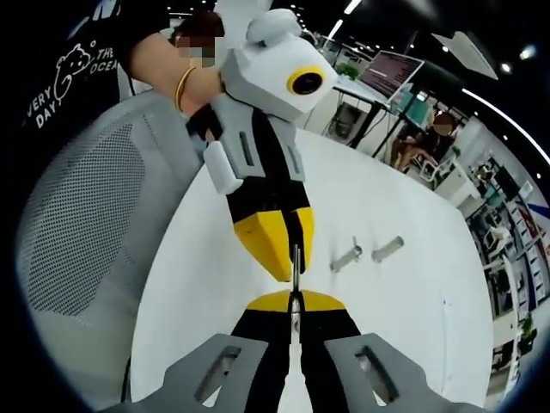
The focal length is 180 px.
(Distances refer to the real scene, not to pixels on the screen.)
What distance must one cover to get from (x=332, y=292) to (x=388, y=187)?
37.2 cm

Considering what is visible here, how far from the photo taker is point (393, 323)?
220 millimetres

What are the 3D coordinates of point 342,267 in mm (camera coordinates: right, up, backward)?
(79, -80, -241)

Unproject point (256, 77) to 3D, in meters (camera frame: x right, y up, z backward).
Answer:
(-0.019, 0.082, -0.091)

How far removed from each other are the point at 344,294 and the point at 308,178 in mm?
232

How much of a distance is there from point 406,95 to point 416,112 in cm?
21.5

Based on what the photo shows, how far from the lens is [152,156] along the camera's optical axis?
0.748 feet

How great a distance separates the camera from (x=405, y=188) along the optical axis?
19.88 inches

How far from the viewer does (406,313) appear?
0.776ft

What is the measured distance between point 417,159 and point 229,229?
2.209 meters

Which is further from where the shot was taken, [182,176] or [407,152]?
[407,152]

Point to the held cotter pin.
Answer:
(294, 274)

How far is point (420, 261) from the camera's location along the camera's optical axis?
0.328m

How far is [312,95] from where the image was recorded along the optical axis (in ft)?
0.391

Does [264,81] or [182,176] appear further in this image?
[182,176]

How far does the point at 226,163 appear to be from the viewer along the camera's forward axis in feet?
0.314

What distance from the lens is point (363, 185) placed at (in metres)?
0.422

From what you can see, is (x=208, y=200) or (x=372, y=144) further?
(x=372, y=144)
